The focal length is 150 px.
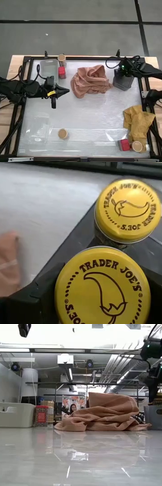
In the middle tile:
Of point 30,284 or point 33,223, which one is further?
point 33,223

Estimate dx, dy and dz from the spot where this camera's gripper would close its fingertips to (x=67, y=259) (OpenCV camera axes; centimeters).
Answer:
(-3.3, 0.5, 10.4)

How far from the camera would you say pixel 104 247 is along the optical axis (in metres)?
0.075

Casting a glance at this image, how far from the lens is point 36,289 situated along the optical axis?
2.58 inches

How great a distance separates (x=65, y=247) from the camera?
0.218m

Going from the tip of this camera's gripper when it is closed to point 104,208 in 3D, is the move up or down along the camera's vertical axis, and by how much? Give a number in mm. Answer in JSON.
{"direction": "up", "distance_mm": 45}

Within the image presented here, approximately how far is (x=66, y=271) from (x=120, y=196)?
0.239 feet

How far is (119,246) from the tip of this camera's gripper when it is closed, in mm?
27

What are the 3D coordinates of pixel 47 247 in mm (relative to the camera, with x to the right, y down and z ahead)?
(-50, 6, 222)

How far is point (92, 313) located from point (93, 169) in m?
0.230

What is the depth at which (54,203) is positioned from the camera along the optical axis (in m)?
0.236

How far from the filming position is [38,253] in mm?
221

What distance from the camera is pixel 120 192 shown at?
11.1 centimetres

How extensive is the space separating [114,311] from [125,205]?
0.075 metres

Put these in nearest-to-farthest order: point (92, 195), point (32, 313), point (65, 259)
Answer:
1. point (32, 313)
2. point (65, 259)
3. point (92, 195)

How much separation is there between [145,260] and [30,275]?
16.8 cm

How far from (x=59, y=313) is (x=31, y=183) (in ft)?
0.765

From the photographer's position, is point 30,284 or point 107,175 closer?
point 30,284

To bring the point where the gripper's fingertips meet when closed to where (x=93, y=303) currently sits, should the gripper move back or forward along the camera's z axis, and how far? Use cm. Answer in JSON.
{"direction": "back", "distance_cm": 3.9}

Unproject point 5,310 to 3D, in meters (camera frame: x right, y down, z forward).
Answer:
(-0.019, 0.017, 0.038)

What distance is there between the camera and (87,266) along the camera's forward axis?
72mm

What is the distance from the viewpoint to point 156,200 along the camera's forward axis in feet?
0.349

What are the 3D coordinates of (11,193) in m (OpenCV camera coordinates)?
(-0.115, -0.082, 0.245)

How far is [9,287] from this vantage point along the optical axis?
0.190m

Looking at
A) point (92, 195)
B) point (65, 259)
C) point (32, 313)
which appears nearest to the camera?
point (32, 313)
